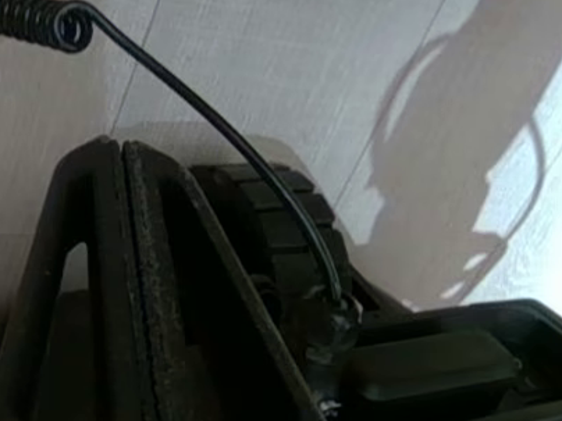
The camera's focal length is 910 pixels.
Input: Which has the larger depth value, the point at (441, 327) or the point at (301, 74)?
(A) the point at (301, 74) (B) the point at (441, 327)
Output: A
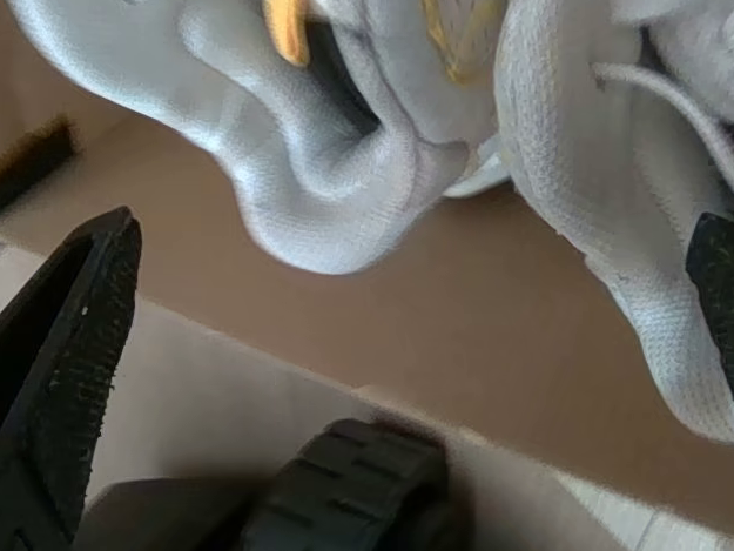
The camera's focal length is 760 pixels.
Input: Which has the larger depth value, the point at (309, 111) or the point at (460, 494)?
(A) the point at (309, 111) (B) the point at (460, 494)
Output: B
